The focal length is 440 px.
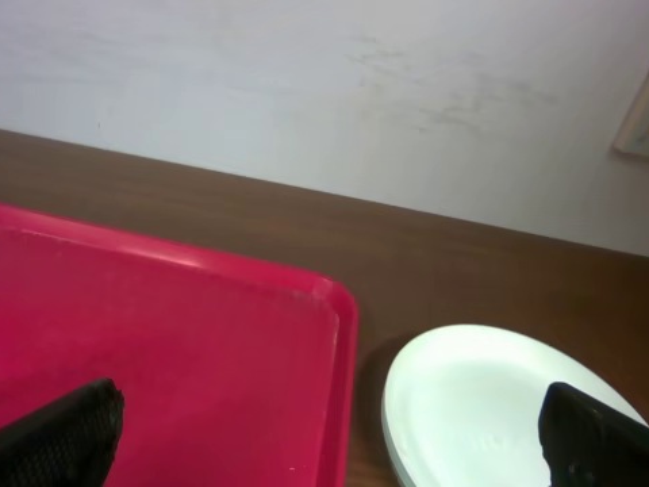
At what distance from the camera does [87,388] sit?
8.5 centimetres

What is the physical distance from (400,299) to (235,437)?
0.218 m

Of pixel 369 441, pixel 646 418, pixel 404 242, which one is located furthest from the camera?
pixel 404 242

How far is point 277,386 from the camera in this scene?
1.013 ft

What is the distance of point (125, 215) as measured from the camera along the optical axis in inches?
18.78

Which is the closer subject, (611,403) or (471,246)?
(611,403)

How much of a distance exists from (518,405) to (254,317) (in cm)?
21.6

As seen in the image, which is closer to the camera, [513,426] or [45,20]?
[513,426]

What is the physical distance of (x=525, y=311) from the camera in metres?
0.454

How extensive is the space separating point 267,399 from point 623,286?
1.593 feet

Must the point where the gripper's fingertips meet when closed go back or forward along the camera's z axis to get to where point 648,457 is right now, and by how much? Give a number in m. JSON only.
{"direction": "back", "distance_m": 0.031}

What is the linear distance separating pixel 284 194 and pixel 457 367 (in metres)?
0.343

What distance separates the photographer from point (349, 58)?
54.3cm

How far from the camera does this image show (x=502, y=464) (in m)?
0.278

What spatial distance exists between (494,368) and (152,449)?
10.07 inches

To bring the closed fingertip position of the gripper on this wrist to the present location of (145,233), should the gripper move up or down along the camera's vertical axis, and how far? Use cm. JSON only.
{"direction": "up", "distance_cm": 4.5}

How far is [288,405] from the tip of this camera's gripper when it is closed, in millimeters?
217

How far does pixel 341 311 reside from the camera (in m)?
0.385

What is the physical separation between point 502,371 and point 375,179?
0.338m

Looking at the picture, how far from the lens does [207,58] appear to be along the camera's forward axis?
1.825ft

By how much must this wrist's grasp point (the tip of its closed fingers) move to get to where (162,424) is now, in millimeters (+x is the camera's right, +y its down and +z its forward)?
(-99, 76, 173)

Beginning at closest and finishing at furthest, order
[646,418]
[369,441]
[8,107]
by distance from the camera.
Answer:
[369,441] → [646,418] → [8,107]

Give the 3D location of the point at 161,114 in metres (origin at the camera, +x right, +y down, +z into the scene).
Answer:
(-0.222, -0.176, 0.597)

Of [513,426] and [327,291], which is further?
[327,291]

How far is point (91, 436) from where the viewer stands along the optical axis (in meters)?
0.084

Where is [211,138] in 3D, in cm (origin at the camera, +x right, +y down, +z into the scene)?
(-15.6, -14.5, 60.9)

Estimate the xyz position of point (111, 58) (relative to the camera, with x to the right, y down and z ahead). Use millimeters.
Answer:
(-276, -239, 567)
